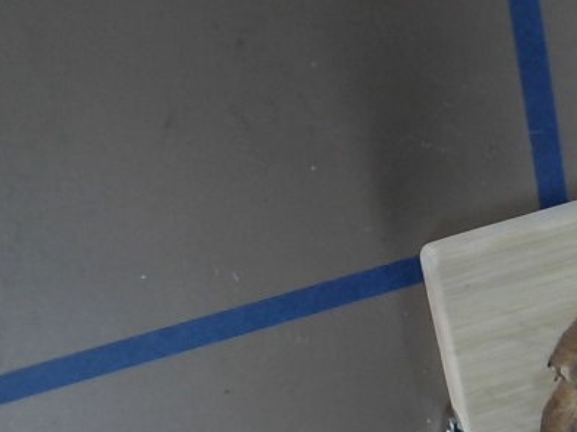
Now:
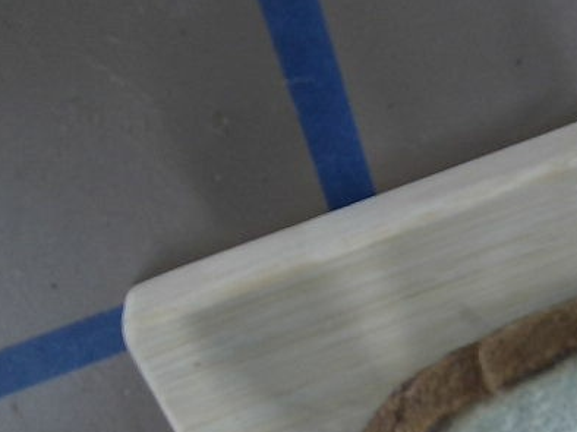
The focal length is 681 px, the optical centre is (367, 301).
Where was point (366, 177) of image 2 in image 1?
[564, 192]
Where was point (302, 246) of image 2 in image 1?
[532, 222]
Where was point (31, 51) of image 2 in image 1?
[405, 106]
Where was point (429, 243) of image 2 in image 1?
out of view
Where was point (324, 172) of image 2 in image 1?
[541, 185]
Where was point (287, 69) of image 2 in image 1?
[531, 125]
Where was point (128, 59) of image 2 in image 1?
[451, 113]
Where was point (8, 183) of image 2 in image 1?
[375, 176]
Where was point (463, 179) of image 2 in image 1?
out of view
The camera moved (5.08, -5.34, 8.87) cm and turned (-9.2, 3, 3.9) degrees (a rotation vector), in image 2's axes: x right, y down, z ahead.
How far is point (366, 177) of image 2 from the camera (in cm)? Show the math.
Match in image 1: (564, 192)
Lens distortion: small
Without the rotation = (564, 192) rotated by (9.2, -3, -3.9) degrees = (521, 66)
Parallax in x = 521 − 366 = 155 px
Pixels from centre = 521 − 367 = 154 px
Depth = (focal length × move right − pixels from centre × move ahead) / parallax = (681 × 5.08 − 154 × 8.87) / 155 = (3459.48 − 1365.98) / 155 = 2093.5 / 155 = 13.5 cm
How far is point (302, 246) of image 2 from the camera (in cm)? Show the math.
Match in image 1: (532, 222)
Lens distortion: small
Without the rotation = (532, 222) rotated by (9.2, -3, -3.9) degrees = (490, 99)
Parallax in x = 490 − 302 = 188 px
Pixels from centre = 490 − 367 = 123 px
Depth = (focal length × move right − pixels from centre × move ahead) / parallax = (681 × 5.08 − 123 × 8.87) / 188 = (3459.48 − 1091.01) / 188 = 2368.47 / 188 = 12.6 cm
